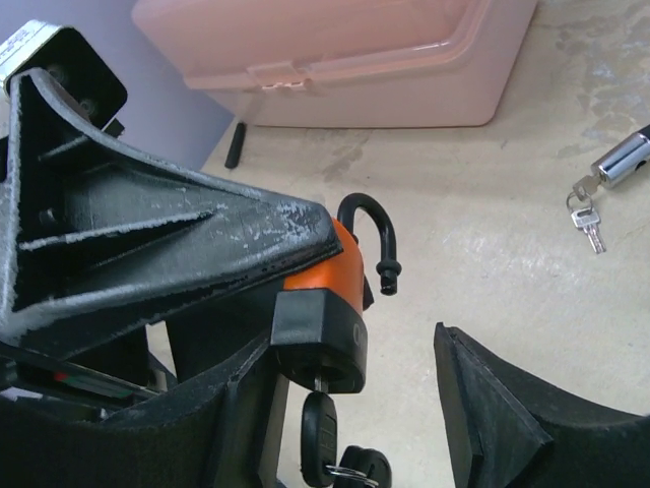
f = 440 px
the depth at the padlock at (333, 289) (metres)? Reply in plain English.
Close to 0.121 m.
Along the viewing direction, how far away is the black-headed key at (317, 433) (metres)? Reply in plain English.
I'd estimate 0.119 m.
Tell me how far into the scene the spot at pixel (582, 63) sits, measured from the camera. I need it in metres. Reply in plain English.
Maybe 0.398 m.
